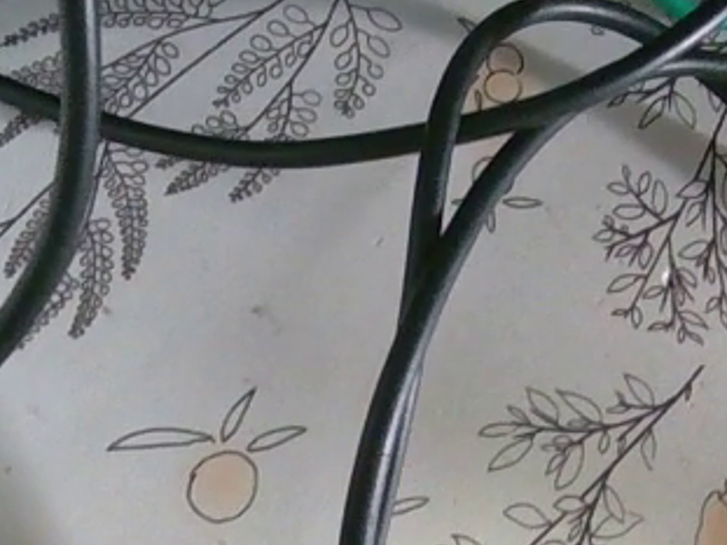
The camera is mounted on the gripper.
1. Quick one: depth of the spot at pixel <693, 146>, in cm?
12.5 centimeters
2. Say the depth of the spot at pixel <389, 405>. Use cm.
9.0 centimeters
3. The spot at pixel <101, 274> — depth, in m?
0.109 meters
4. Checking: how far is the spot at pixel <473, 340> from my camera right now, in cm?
11.3 centimeters
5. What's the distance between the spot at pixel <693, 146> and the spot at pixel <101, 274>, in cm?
7.9 centimeters
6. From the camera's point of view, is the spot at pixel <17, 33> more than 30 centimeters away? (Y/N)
N
